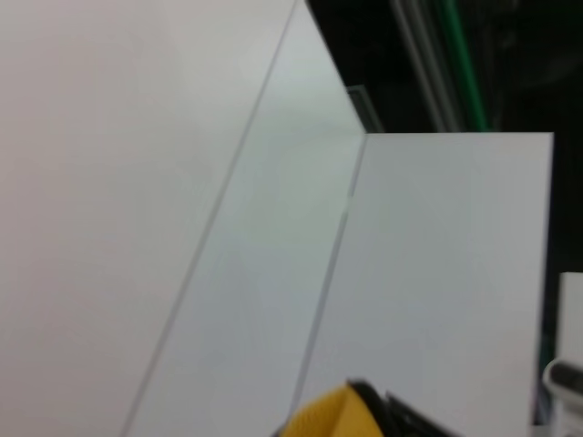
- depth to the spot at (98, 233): 60 centimetres.
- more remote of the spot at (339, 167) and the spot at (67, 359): The spot at (339, 167).
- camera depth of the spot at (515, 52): 262 centimetres.
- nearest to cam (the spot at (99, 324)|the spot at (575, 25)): The spot at (99, 324).
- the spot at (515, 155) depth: 106 centimetres.
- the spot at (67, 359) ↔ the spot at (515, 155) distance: 86 centimetres.
